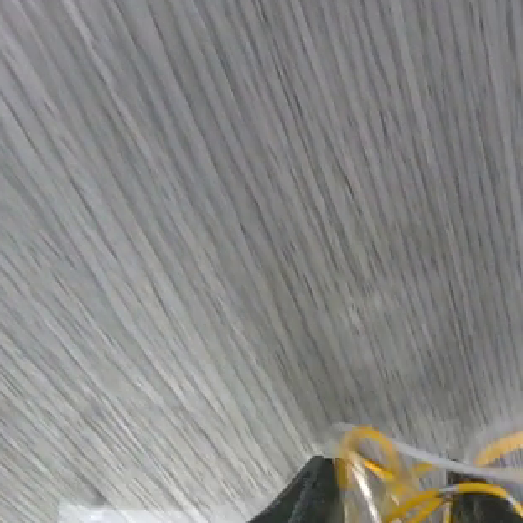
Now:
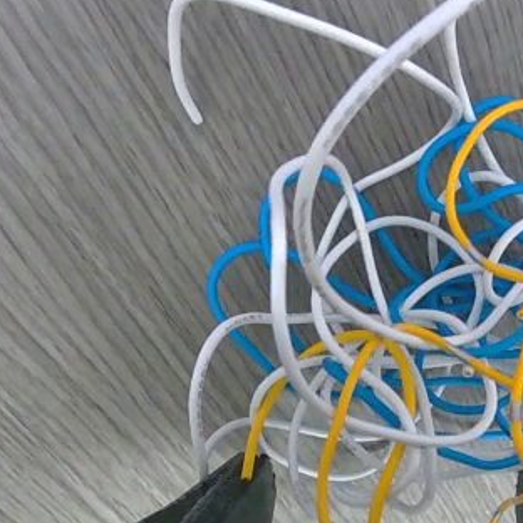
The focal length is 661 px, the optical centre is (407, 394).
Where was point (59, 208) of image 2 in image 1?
[212, 279]
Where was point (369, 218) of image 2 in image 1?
moved
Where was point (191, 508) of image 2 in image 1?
on the gripper
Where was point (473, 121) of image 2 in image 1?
moved
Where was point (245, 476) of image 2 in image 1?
on the gripper
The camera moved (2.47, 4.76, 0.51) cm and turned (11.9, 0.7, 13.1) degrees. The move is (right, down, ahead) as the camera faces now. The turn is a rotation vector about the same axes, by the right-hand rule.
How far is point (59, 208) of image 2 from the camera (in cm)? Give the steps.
Match in image 1: (212, 279)
Lens distortion: small
Without the rotation = (212, 279) rotated by (-11.9, -0.7, -13.1) degrees = (199, 464)
Parallax in y = 464 − 208 = 256 px
Pixels from centre = 464 − 394 = 70 px
Depth = (focal length × move down − pixels from centre × move ahead) ÷ parallax = (661 × 4.76 − 70 × 0.51) ÷ 256 = (3146.36 − 35.7) ÷ 256 = 3110.66 ÷ 256 = 12.2 cm
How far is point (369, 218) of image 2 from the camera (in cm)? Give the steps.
Match in image 1: it moved, so can't triangulate
Depth by eye ≈ 13.4 cm
